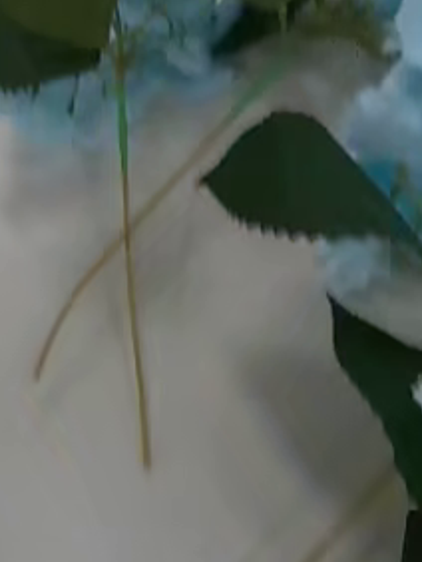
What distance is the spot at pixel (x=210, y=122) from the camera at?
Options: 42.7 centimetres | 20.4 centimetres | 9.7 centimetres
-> 42.7 centimetres
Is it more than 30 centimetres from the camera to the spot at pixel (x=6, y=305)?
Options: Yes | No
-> Yes
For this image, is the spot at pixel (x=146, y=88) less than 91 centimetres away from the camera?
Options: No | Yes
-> Yes
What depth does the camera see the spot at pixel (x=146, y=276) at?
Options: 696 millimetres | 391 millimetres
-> 391 millimetres
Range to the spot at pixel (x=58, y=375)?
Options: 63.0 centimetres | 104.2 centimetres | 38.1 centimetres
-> 38.1 centimetres
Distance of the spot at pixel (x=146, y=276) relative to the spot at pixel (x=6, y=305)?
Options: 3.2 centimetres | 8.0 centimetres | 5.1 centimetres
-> 8.0 centimetres
